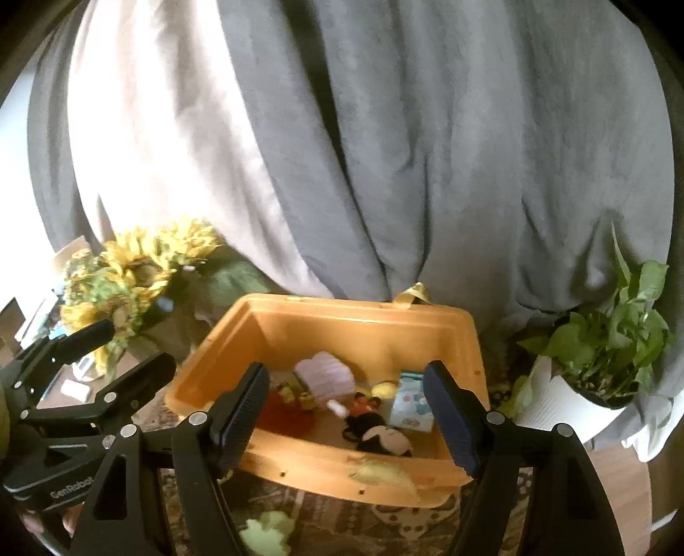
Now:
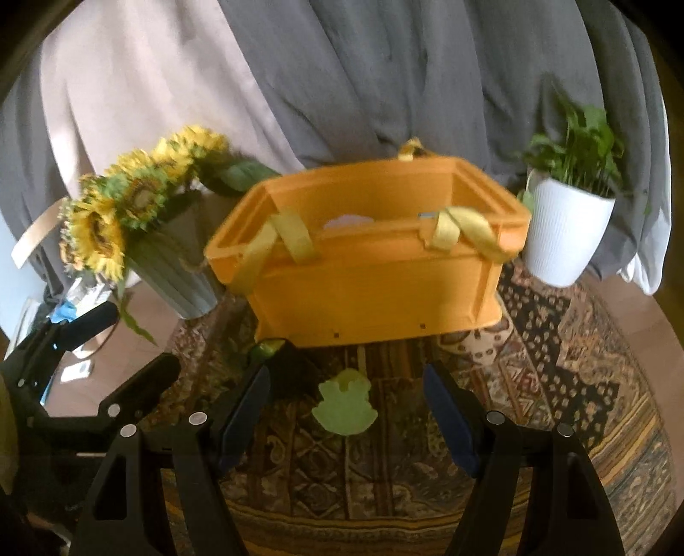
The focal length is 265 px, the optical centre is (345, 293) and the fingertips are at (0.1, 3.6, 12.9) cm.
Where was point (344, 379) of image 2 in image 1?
[269, 522]
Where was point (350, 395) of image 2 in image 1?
[269, 536]
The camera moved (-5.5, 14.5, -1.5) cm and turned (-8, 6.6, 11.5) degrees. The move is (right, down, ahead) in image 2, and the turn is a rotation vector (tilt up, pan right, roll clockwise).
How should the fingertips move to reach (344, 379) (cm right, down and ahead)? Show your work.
In image 1: (269, 522)
Lens distortion: too large to triangulate
Depth ≈ 22.3 cm
Right of the camera ≈ -0.1 cm
Down from the camera ≈ 7.5 cm
Offset = (right, down, depth) - fingertips = (-0.1, 7.5, 22.3) - (0.1, 3.6, 12.9) = (-0.2, 3.9, 9.4) cm
Between the fingers? no
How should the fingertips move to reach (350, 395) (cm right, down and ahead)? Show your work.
In image 1: (269, 536)
Lens distortion: too large to triangulate
Depth ≈ 21.2 cm
Right of the camera ≈ 0.4 cm
Down from the camera ≈ 8.6 cm
Offset = (right, down, depth) - fingertips = (0.4, 8.6, 21.2) - (0.1, 3.6, 12.9) = (0.3, 5.0, 8.3) cm
Between the fingers? no
